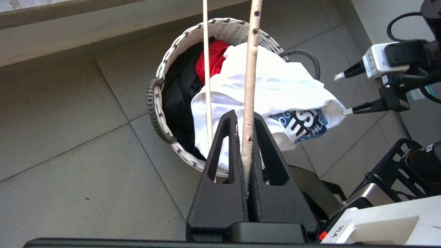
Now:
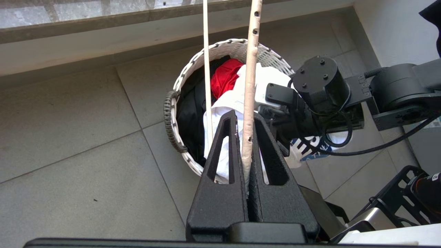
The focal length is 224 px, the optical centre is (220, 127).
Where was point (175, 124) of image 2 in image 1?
[161, 114]
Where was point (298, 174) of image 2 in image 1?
[293, 156]
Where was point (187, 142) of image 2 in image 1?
[176, 132]
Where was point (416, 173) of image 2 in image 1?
[409, 145]
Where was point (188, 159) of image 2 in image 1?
[179, 149]
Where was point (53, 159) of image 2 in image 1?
[37, 160]
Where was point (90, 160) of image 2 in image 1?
[78, 158]
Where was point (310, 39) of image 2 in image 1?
[297, 15]
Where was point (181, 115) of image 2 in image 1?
[168, 104]
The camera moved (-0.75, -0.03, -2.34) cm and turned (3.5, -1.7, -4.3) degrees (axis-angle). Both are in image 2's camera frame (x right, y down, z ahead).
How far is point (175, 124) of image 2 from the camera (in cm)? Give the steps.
In image 1: (161, 114)
Lens distortion: small
Corrected for the turn = (161, 114) rotated by (-3.5, 1.7, 4.3) degrees = (169, 124)
Disparity in x = 169 - 175 = -6 px, too small to triangulate
Depth ≈ 43.7 cm
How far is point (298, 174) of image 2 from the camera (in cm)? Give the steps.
In image 1: (293, 156)
Lens distortion: small
Corrected for the turn = (293, 156) rotated by (-3.5, 1.7, 4.3) degrees = (298, 176)
Disparity in y = 176 - 174 = 2 px, too small to triangulate
Depth ≈ 99.7 cm
